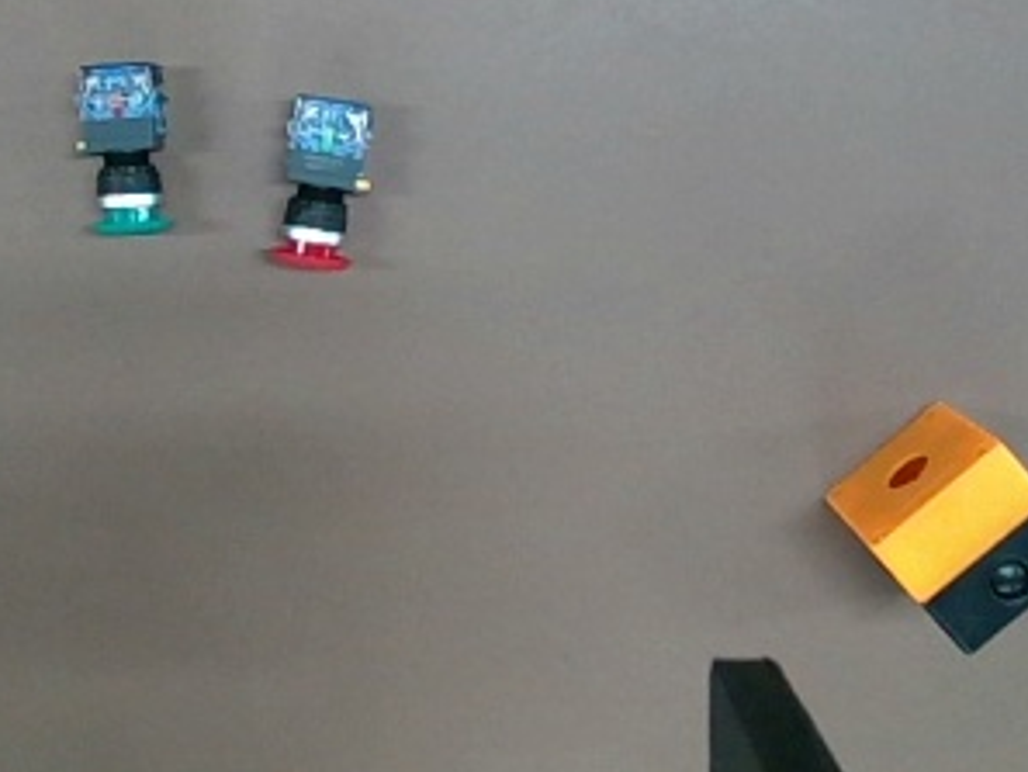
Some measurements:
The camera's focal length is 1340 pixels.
Operator: What's the grasp width for the orange block? Tell me briefly.
Robot: Close to 2.8 inches.
